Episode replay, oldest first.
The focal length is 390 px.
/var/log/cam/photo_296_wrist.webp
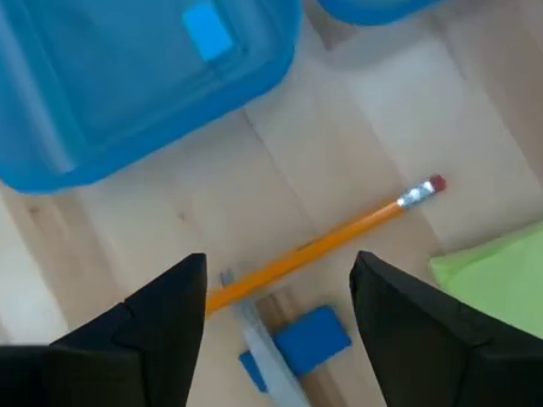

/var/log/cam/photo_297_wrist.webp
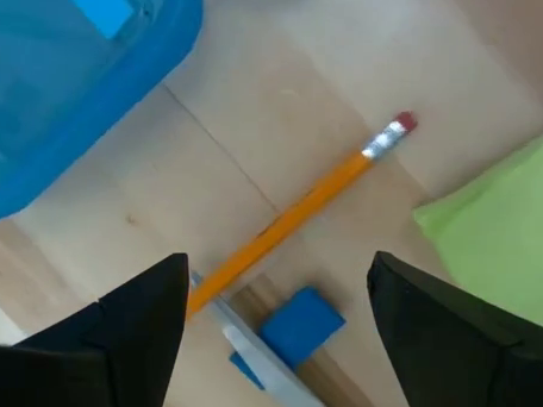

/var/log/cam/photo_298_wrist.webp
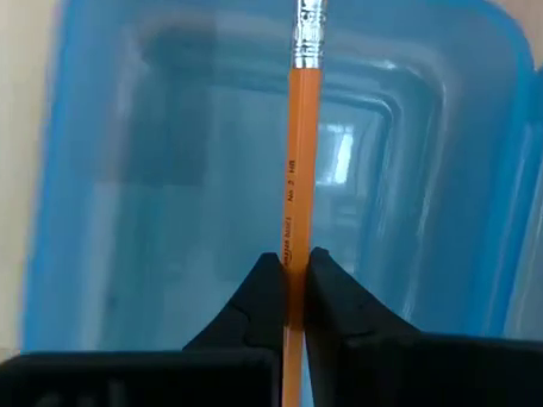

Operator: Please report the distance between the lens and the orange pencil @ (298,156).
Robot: 8.8 centimeters.
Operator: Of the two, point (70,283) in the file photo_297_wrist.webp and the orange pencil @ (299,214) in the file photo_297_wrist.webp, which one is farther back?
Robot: Point (70,283) in the file photo_297_wrist.webp.
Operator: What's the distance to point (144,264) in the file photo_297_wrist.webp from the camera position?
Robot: 15.8 centimeters.
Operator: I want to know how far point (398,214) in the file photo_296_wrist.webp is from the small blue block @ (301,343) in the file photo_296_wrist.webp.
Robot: 6.8 centimeters.
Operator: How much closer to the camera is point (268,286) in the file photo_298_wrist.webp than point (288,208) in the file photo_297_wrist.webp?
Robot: 6.3 centimeters.
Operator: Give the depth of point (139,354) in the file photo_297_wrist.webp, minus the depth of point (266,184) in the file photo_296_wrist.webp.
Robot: -10.3 centimeters.
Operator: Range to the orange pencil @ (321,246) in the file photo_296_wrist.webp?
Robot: 16.4 centimeters.
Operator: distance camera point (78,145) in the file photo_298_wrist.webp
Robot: 14.3 centimeters.
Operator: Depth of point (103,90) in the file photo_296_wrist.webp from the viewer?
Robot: 18.1 centimeters.
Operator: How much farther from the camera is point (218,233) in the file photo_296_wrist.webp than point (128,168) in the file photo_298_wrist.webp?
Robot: 3.1 centimeters.
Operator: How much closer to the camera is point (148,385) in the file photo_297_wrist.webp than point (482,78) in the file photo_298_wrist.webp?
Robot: 7.2 centimeters.
